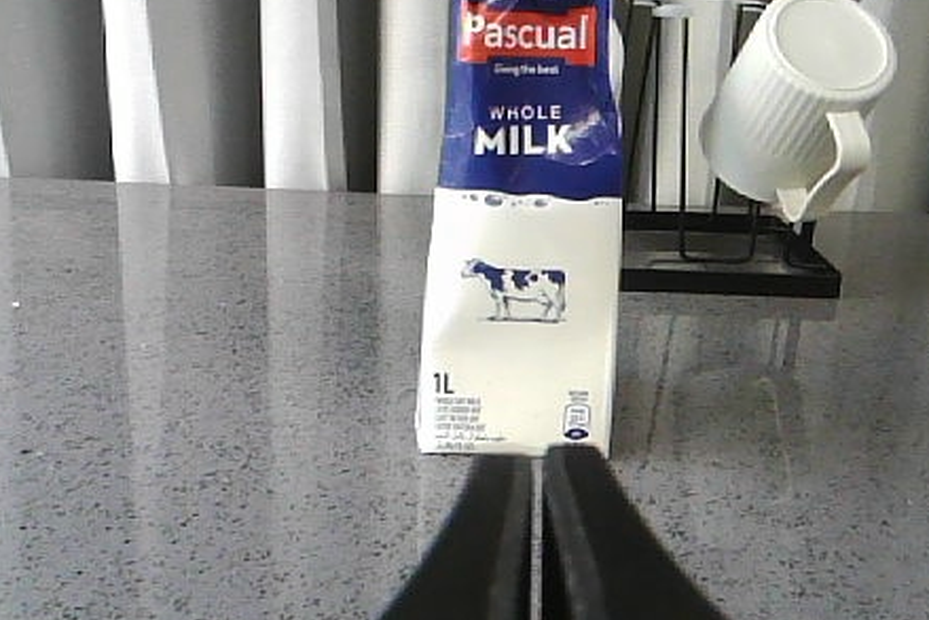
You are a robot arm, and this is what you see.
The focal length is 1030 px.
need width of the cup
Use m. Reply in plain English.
The width across the cup works out to 0.083m.
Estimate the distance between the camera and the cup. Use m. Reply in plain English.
The photo places the cup at a depth of 0.549m.
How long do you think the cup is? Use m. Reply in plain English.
The longest visible dimension of the cup is 0.117m.
